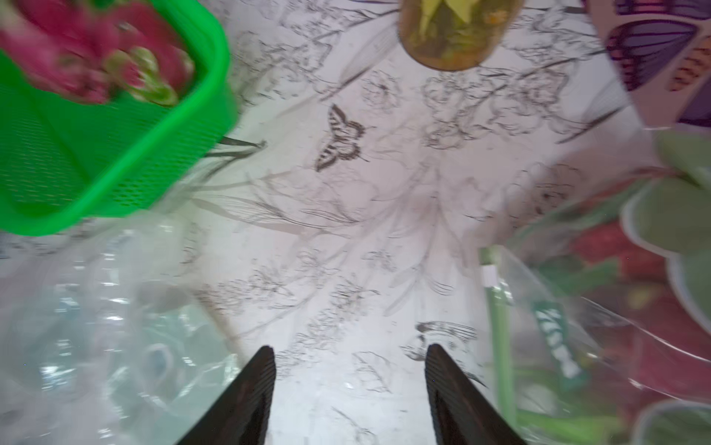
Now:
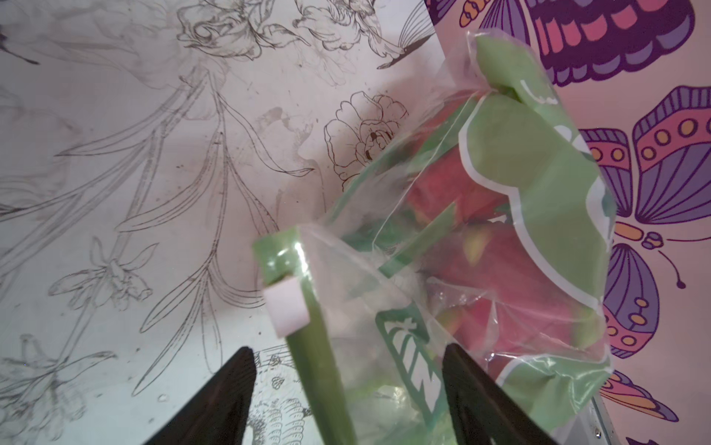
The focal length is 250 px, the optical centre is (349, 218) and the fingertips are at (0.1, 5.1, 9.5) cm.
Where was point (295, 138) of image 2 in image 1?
[481, 196]
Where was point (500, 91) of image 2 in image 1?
[677, 174]
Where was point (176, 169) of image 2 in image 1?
[412, 210]
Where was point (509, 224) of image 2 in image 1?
[666, 280]
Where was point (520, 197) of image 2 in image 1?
[681, 261]
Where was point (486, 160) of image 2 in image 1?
[652, 230]
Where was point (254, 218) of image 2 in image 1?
[450, 243]
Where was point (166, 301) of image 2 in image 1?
[401, 276]
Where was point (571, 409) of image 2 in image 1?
out of view
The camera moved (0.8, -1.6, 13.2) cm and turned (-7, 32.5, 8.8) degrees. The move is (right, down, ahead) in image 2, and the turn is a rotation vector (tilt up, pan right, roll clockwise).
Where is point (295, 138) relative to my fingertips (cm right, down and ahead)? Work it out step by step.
In image 1: (481, 196)
Lens distortion: small
Without the rotation = (481, 196) rotated by (7, -32.5, -8.8) degrees = (323, 160)
Parallax in x = 323 − 295 = 28 px
Pixels from centre = 323 − 349 = -26 px
Depth = (focal length × move right − pixels from centre × move ahead) / parallax = (250 × 0.8 − (-26) × 13.2) / 28 = (200 − (-343.2)) / 28 = 543.2 / 28 = 19.4 cm
Right of the camera ≈ -4.2 cm
Down from the camera ≈ -5.8 cm
From the fingertips = (right, down, depth) − fingertips = (-4.2, -5.8, 19.4) − (0.1, 5.1, 9.5) = (-4.3, -10.9, 9.9) cm
Between the fingers? no
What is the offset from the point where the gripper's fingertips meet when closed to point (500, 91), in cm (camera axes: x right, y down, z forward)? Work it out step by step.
In image 1: (677, 174)
Lens distortion: small
Without the rotation = (677, 174) rotated by (7, -32.5, -8.8) degrees = (437, 138)
Parallax in x = 437 − 500 = -63 px
Pixels from centre = 437 − 349 = 88 px
Depth = (focal length × move right − pixels from centre × move ahead) / parallax = (250 × 0.8 − 88 × 13.2) / (-63) = (200 − 1161.6) / (-63) = -961.6 / (-63) = 15.3 cm
Right of the camera ≈ 9.3 cm
Down from the camera ≈ -7.2 cm
From the fingertips = (right, down, depth) − fingertips = (9.3, -7.2, 15.3) − (0.1, 5.1, 9.5) = (9.2, -12.3, 5.8) cm
Between the fingers? no
